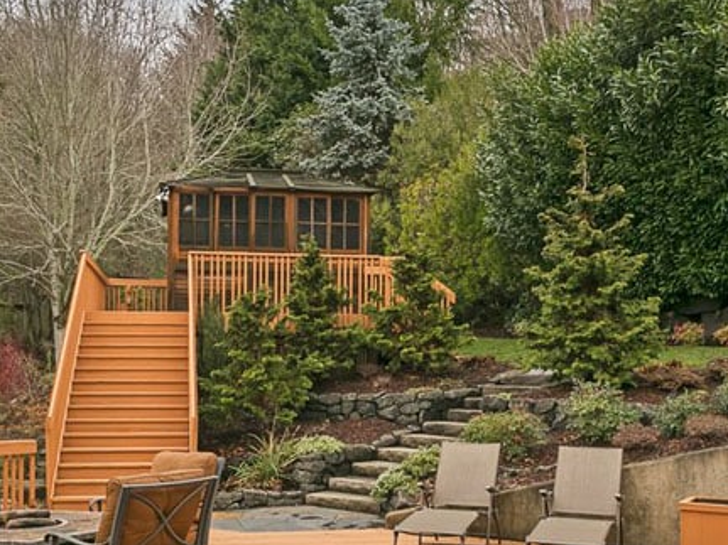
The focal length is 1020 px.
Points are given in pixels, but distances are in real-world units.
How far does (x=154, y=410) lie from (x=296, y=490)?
2.20 meters

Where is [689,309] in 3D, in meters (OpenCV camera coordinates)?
(4.62, 0.52, 14.81)

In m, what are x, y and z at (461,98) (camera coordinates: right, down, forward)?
(2.00, -3.57, 20.92)

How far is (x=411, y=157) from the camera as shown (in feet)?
69.1

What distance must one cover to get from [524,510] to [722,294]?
6640 mm

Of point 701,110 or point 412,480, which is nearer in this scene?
point 412,480

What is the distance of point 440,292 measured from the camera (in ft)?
49.8

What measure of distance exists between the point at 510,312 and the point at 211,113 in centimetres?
693

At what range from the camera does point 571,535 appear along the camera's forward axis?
7225 millimetres

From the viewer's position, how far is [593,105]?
14955mm

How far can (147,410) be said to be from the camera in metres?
12.8

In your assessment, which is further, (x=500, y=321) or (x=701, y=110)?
(x=500, y=321)

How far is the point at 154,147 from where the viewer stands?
1991cm

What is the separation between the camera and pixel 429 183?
19646mm

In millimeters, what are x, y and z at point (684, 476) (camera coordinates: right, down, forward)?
(2517, 1601, 8252)

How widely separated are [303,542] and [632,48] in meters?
9.14

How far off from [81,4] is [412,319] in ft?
25.9

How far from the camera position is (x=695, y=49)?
13546mm

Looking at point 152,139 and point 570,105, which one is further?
point 152,139

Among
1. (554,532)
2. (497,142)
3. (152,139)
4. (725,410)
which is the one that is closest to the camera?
(554,532)

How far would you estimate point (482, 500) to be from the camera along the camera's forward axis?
8391 millimetres

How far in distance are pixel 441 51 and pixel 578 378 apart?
15.8 metres

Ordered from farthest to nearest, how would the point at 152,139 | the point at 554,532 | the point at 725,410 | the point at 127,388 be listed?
the point at 152,139
the point at 127,388
the point at 725,410
the point at 554,532
